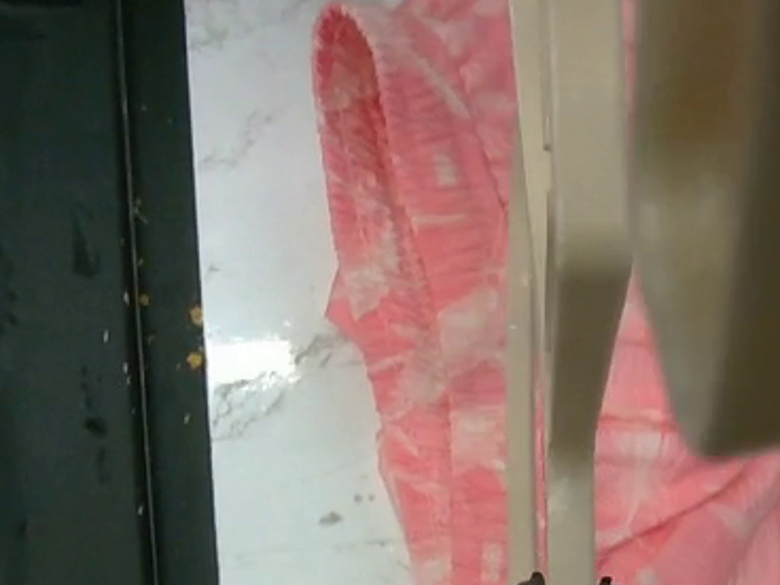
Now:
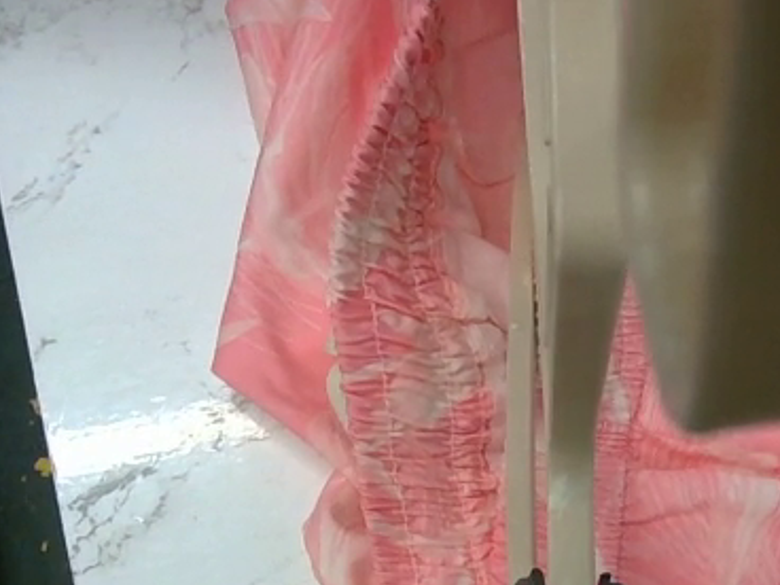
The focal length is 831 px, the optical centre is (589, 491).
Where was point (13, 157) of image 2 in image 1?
[206, 130]
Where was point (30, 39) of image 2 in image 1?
[230, 43]
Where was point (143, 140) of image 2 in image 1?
[300, 130]
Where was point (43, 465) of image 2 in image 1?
[193, 359]
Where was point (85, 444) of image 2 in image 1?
[231, 348]
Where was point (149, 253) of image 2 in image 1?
[294, 214]
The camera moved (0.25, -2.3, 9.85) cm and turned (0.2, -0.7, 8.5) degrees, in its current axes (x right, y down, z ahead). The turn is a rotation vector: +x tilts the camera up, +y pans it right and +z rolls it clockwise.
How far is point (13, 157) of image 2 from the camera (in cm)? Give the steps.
Match in image 1: (206, 130)
Lens distortion: too large to triangulate
Estimated depth ≈ 27.2 cm
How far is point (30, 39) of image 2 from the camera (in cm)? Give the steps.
Match in image 1: (230, 43)
Lens distortion: too large to triangulate
Estimated depth ≈ 27.9 cm
